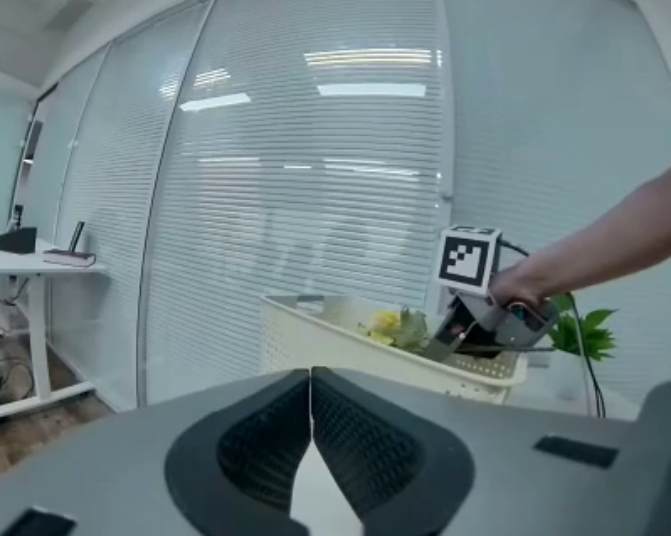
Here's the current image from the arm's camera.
Is the basket near 322,326 nearer than 20 centimeters to the camera or not? Answer: Nope.
Estimate the true distance between the point at 121,162 and the basket near 322,326. (Unit: centimetres) Answer: About 136.7 centimeters.
Between the point at 221,274 and the point at 121,162, which is nearer the lens? Answer: The point at 221,274.
